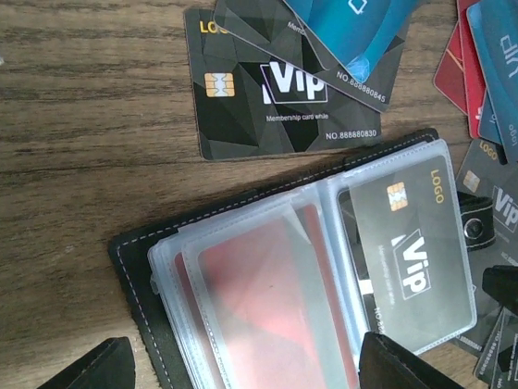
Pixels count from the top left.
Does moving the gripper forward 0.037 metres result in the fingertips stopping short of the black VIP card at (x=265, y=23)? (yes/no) yes
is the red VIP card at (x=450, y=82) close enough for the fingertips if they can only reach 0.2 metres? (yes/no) yes
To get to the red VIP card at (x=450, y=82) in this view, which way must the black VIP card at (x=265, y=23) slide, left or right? right
